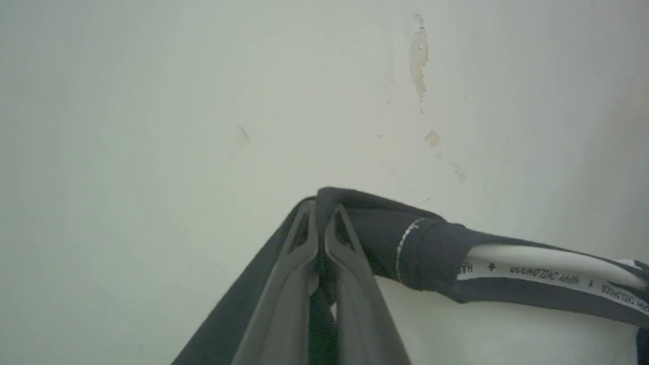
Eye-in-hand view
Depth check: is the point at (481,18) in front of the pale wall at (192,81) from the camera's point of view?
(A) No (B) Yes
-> A
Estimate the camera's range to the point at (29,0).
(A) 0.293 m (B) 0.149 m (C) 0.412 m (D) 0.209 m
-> D
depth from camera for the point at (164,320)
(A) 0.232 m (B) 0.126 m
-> A
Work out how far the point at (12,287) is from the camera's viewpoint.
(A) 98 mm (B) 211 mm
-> B
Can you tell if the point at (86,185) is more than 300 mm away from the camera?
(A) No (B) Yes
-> A
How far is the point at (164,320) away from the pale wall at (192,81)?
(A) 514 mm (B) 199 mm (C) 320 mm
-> B
